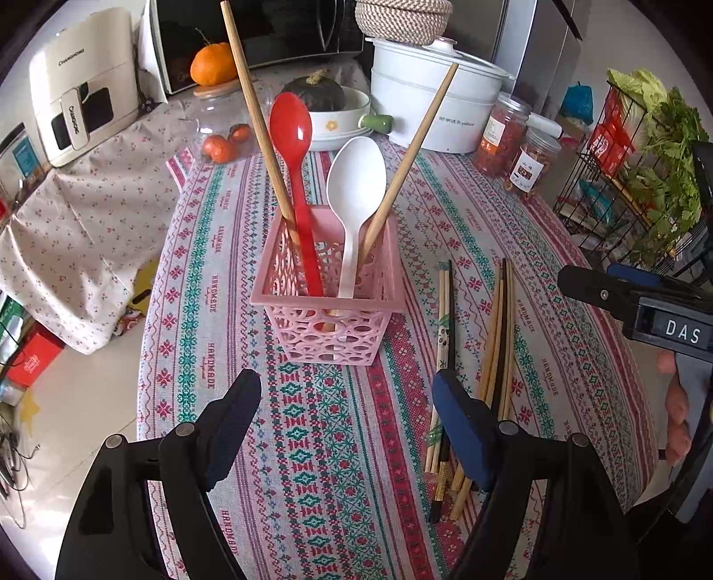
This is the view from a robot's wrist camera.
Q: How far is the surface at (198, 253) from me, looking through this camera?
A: From the viewpoint of this photo, the surface at (198, 253) is 27.1 cm away.
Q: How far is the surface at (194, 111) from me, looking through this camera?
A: From the viewpoint of this photo, the surface at (194, 111) is 29.6 cm away.
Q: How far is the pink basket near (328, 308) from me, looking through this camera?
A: From the viewpoint of this photo, the pink basket near (328, 308) is 14.0 cm away.
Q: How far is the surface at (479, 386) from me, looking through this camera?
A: From the viewpoint of this photo, the surface at (479, 386) is 21.1 cm away.
